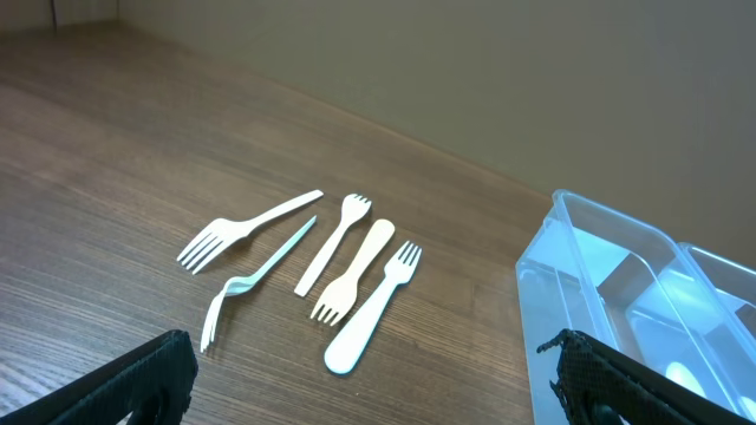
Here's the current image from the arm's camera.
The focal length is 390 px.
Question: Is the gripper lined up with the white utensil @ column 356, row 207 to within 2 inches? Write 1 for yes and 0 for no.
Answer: 0

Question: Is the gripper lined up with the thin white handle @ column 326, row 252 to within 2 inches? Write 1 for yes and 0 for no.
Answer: 0

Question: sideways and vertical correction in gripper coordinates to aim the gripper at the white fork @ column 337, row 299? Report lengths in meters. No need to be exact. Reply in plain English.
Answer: To line the gripper up with the white fork @ column 337, row 299 in its own frame, it should move 0.03 meters to the left and 0.13 meters down.

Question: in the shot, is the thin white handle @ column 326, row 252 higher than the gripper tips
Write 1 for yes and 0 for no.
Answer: 1.

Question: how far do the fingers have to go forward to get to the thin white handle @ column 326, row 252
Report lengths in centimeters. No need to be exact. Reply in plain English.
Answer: The remaining forward travel before the fingers are even with the thin white handle @ column 326, row 252 is 23 centimeters.

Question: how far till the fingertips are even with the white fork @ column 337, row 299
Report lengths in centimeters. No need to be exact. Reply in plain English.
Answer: Only counting the approach direction, the white fork @ column 337, row 299 is forward of the fingertip plane by 18 centimeters.

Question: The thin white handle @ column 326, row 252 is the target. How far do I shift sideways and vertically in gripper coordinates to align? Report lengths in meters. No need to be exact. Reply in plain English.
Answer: The alignment correction needed for the thin white handle @ column 326, row 252 in the end effector's frame is 0.05 meters to the left and 0.11 meters down.

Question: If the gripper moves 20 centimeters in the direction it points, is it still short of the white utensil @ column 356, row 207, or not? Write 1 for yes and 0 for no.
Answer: 1

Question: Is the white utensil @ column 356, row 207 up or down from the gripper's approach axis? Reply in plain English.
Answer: In gripper coordinates, pointing straight at the white utensil @ column 356, row 207 requires the gripper to move down.

